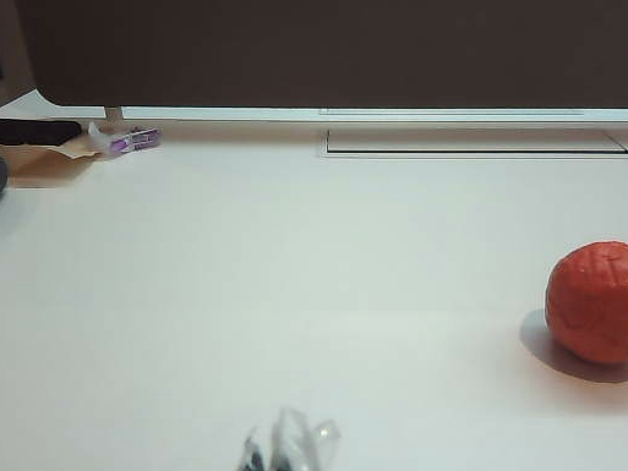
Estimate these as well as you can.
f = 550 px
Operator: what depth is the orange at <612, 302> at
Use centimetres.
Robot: 31.2
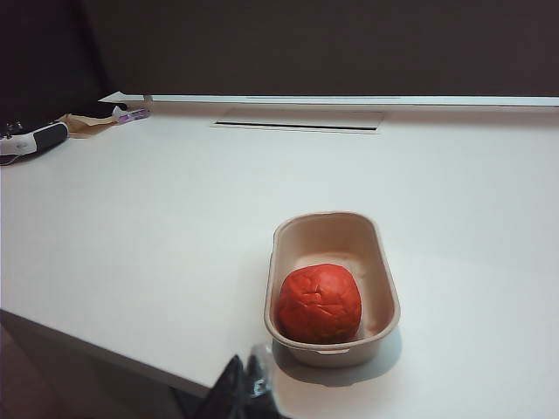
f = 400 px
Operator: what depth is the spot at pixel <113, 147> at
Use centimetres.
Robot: 87.3
